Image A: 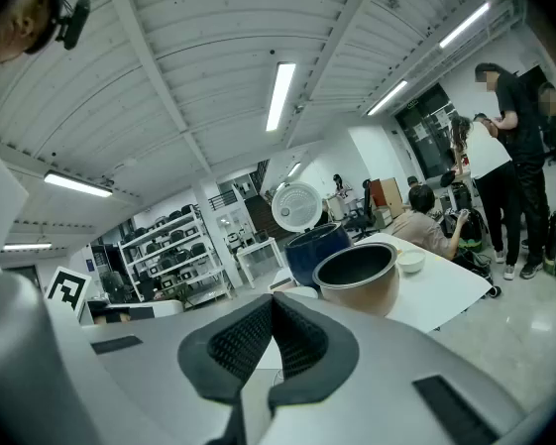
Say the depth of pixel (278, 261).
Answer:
11.4 feet
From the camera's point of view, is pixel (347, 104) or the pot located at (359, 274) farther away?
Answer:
pixel (347, 104)
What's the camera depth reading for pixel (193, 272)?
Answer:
9.1 feet
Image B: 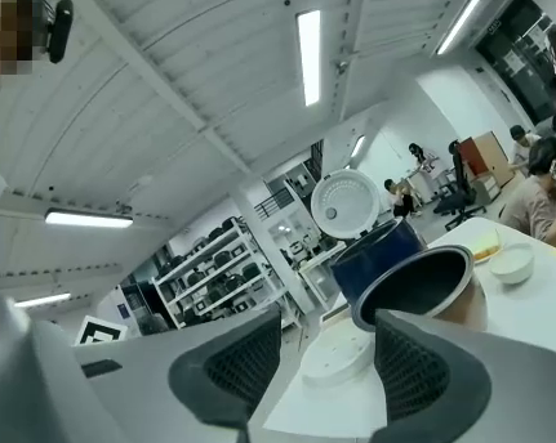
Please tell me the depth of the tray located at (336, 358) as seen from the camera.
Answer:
1.4 feet
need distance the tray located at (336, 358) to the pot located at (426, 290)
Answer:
1.0 feet
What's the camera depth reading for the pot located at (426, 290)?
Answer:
1.0 feet
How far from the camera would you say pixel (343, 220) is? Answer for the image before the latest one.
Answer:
13.1 feet
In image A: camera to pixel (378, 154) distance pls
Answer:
10.2 feet
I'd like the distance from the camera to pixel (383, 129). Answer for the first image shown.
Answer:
10.7 feet
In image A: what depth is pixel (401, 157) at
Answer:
10.8 feet
